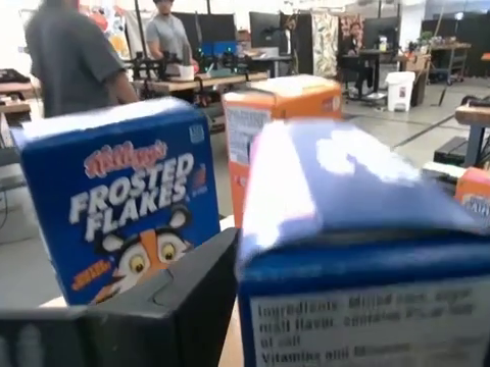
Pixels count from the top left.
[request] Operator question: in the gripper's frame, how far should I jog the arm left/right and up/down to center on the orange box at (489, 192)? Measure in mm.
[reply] Right by 260 mm, down by 101 mm.
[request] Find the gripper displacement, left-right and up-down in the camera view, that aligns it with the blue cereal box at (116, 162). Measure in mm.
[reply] Left by 77 mm, up by 20 mm.
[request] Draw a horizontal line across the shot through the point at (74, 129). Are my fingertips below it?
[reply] Yes.
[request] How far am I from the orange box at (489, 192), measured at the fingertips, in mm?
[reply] About 419 mm.
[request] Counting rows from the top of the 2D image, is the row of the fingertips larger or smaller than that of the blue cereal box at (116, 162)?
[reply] Larger.
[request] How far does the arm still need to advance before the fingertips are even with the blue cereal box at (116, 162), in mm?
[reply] About 29 mm.
